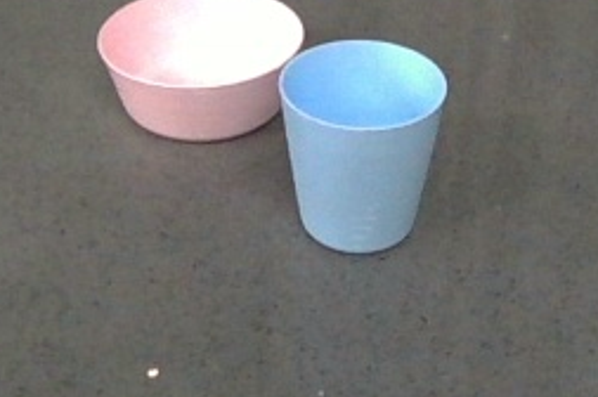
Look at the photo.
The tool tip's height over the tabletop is 23.4 centimeters.
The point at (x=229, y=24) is 2.7 centimeters above the tabletop.
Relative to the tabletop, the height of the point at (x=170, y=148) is 0.0 centimeters.
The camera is 30.8 centimeters above the tabletop.
